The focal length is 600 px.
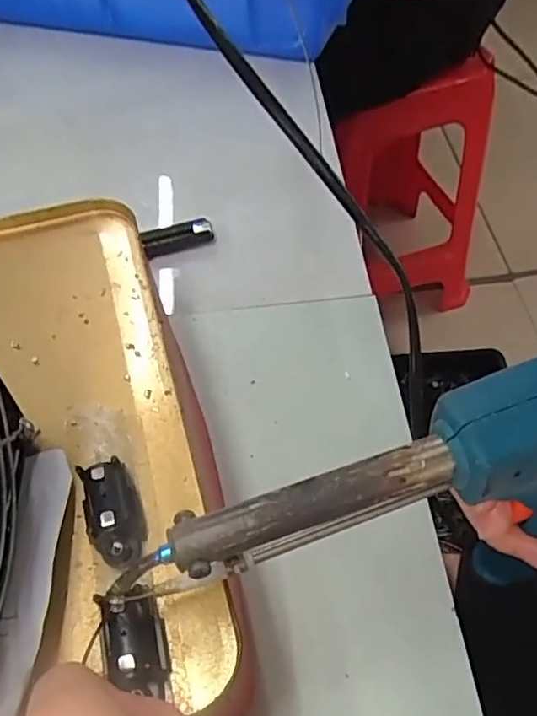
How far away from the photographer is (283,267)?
363 millimetres

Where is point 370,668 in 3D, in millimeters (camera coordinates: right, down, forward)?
(40, 123, 216)

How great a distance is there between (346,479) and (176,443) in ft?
0.25

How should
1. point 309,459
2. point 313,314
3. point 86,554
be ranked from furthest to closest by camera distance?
point 313,314 → point 309,459 → point 86,554

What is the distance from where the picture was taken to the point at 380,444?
284mm

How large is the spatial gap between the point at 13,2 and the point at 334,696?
1.921ft

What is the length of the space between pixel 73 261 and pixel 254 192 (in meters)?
0.18

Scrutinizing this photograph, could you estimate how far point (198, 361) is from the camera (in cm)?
31.8

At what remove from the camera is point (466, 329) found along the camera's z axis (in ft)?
4.82

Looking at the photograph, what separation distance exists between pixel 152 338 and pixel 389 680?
16.6cm

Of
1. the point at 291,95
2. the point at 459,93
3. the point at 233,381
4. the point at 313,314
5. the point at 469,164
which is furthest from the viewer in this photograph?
the point at 469,164

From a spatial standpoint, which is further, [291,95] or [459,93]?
[459,93]

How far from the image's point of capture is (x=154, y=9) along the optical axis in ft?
1.69

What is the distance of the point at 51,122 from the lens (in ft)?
1.53

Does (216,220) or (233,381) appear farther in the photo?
(216,220)

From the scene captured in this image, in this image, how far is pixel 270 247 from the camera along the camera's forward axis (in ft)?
1.24

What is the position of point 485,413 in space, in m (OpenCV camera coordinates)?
(0.057, 0.016, 0.158)

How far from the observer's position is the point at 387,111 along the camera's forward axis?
1.07 m

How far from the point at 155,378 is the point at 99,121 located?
29.9 centimetres

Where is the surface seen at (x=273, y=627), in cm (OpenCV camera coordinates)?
(0.2, 10.8, 22.1)

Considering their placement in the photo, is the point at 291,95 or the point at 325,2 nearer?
the point at 325,2

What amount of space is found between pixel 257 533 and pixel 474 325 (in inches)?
55.44

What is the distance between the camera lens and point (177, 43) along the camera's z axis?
53.7 cm
